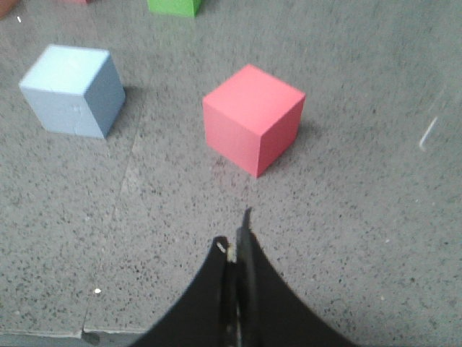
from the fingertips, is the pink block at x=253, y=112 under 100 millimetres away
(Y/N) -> N
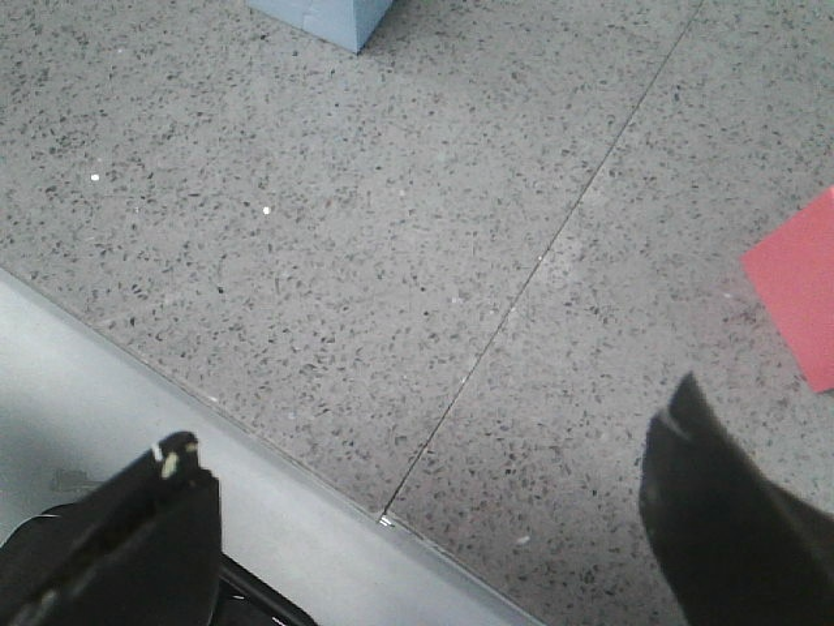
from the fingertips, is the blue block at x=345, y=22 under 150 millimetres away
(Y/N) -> N
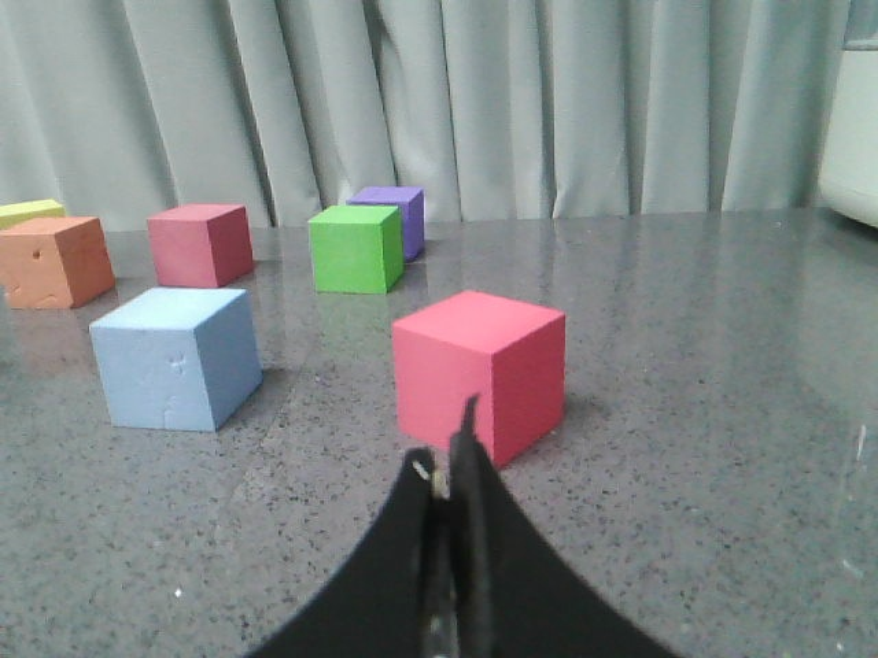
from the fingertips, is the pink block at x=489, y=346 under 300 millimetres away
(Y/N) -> Y
